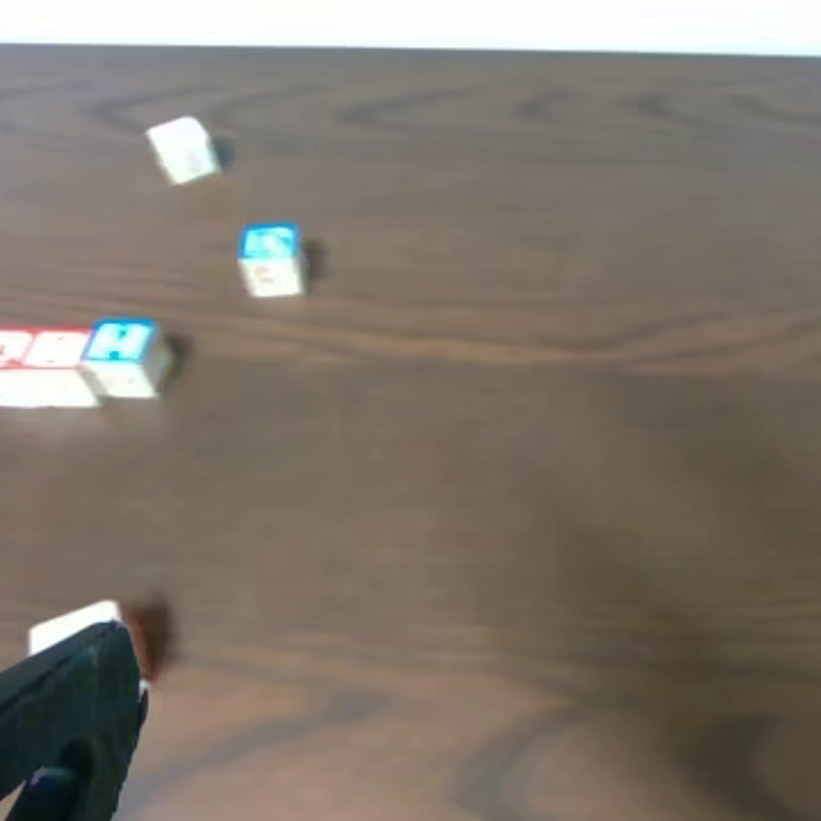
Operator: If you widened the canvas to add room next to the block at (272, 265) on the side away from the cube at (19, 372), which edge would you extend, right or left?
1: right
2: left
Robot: 1
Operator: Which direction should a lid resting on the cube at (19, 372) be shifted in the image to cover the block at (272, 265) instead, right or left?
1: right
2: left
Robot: 1
